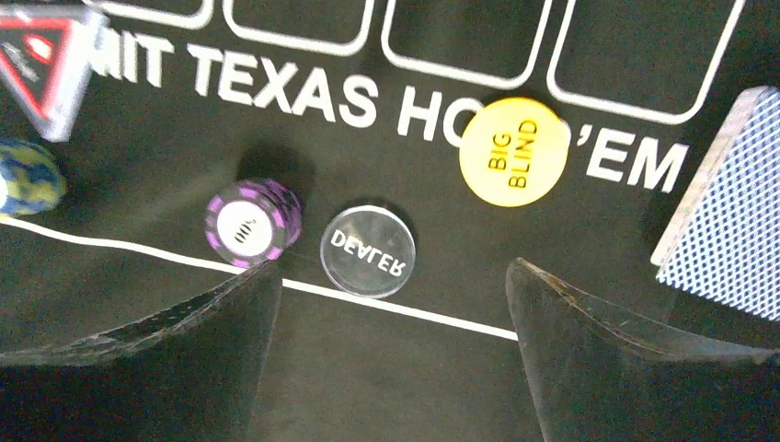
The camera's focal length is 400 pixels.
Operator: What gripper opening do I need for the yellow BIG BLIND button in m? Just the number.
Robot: 0.050
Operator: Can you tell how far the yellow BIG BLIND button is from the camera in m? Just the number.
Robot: 0.186
